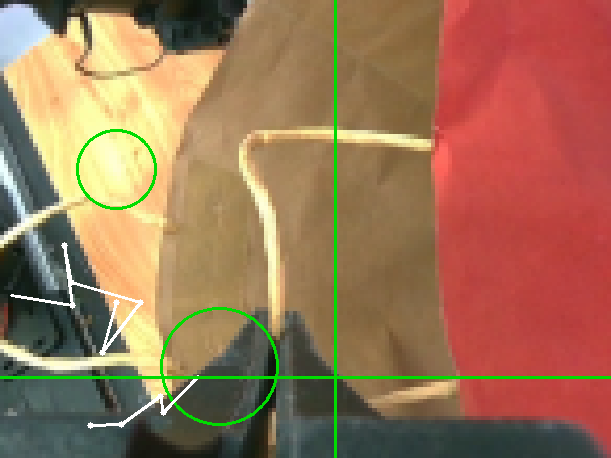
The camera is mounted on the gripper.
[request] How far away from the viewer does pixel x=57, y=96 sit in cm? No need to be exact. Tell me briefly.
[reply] Pixel x=57, y=96 is at a depth of 57 cm.
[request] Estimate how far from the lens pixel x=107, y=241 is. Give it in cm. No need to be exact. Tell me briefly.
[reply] The distance between the lens and pixel x=107, y=241 is 49 cm.
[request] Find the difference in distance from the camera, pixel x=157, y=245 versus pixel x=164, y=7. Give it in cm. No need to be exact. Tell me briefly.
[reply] The range offset of pixel x=157, y=245 beyond pixel x=164, y=7 is 8 cm.
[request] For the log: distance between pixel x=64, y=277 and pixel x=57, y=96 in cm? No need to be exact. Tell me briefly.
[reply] From pixel x=64, y=277 to pixel x=57, y=96 it is 21 cm.
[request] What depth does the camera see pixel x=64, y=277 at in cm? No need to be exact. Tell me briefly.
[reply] Looking through the camera, pixel x=64, y=277 is about 49 cm away.
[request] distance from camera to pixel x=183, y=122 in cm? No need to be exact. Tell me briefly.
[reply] Pixel x=183, y=122 has a depth from the camera of 52 cm.
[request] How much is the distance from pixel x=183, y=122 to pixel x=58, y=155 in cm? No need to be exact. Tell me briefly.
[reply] As the crow flies, pixel x=183, y=122 to pixel x=58, y=155 is 14 cm.
